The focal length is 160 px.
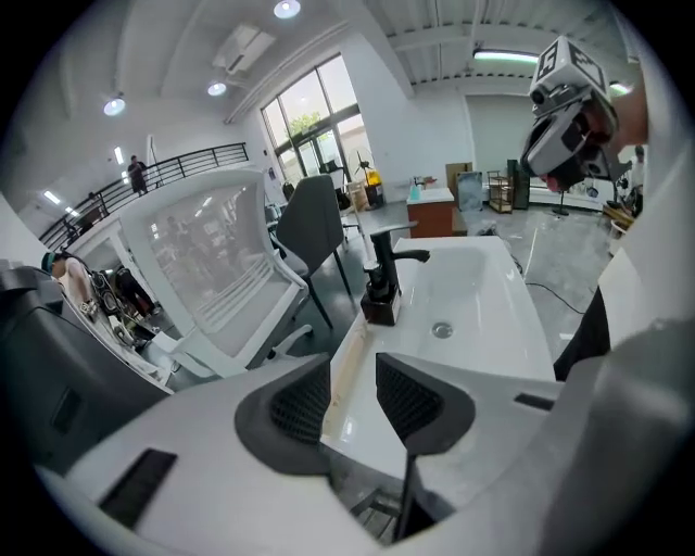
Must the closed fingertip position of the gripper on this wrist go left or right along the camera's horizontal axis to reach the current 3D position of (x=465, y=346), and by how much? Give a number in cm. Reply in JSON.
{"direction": "right", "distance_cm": 27.5}

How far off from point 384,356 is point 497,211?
432.8 cm

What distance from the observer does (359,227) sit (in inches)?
92.36

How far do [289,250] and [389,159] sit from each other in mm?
4129

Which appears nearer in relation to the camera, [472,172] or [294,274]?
[294,274]

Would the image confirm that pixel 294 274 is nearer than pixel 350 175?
Yes

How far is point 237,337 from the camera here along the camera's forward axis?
40.5 cm

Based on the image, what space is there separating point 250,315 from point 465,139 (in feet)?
15.66

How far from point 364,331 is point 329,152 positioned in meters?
5.20

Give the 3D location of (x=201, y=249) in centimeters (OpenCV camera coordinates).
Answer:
(-37.3, -6.5, 32.6)

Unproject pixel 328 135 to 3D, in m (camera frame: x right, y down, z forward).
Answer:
(-0.605, -3.895, 3.721)

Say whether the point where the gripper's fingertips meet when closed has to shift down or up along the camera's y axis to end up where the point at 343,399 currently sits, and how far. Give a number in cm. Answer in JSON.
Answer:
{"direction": "down", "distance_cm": 15.4}

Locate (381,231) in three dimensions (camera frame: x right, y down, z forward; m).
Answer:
(0.064, -0.088, 0.323)

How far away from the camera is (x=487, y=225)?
233.6cm

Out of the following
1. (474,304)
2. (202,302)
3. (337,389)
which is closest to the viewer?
(337,389)

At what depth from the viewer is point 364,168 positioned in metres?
3.53

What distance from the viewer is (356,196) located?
166.28 inches

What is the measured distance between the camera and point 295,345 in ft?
3.04

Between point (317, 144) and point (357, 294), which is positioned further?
point (317, 144)

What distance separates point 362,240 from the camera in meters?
2.25

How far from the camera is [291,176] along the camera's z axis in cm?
479.8

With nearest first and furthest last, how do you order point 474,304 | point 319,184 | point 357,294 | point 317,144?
point 474,304, point 319,184, point 357,294, point 317,144

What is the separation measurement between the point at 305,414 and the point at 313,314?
1127 millimetres

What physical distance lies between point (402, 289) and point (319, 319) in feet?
2.58

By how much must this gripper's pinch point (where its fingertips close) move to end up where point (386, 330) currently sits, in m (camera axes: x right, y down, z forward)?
(0.068, 0.064, 0.223)

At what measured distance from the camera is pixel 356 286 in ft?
4.41

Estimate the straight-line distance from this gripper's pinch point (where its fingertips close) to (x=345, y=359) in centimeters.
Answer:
21.4
